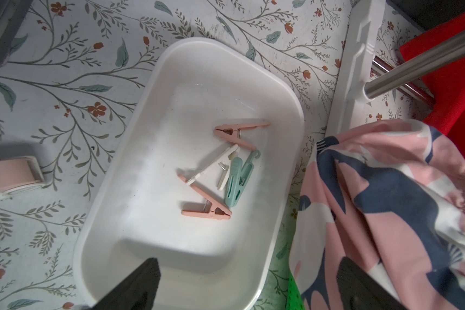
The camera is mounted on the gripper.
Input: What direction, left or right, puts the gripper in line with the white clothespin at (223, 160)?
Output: left
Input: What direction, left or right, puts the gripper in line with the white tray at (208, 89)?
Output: left
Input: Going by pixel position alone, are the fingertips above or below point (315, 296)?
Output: above
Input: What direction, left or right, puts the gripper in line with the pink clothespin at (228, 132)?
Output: left
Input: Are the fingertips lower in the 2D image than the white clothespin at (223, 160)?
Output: yes
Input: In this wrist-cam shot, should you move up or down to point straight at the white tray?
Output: up
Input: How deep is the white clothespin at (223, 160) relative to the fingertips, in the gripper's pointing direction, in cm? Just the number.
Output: 14.2
